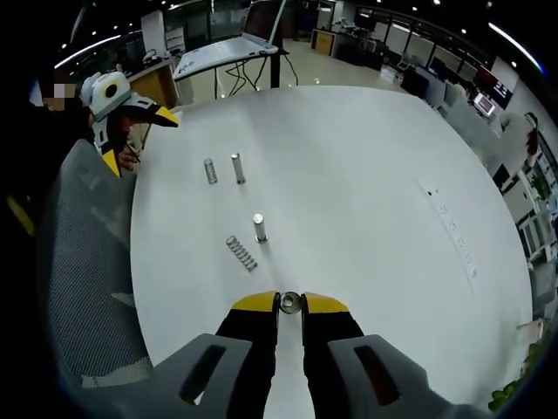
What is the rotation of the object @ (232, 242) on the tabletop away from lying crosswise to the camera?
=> Approx. 48 degrees.
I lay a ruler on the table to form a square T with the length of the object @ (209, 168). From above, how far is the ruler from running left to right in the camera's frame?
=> Approx. 25 degrees.
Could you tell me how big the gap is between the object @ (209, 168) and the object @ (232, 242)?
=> Approx. 10.5 centimetres.
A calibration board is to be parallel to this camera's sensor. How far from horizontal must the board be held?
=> Approx. 30 degrees.
